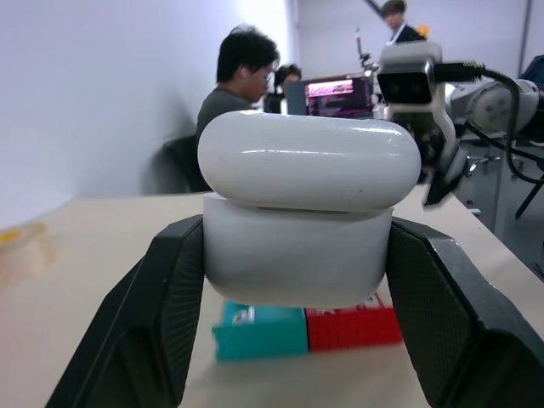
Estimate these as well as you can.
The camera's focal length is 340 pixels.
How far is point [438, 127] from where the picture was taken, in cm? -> ~29.2 centimetres
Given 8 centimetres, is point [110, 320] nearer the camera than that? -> Yes
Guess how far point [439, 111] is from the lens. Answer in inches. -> ~11.1 inches
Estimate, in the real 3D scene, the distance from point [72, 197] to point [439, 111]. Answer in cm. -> ~82.2 centimetres
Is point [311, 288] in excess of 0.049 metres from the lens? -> Yes
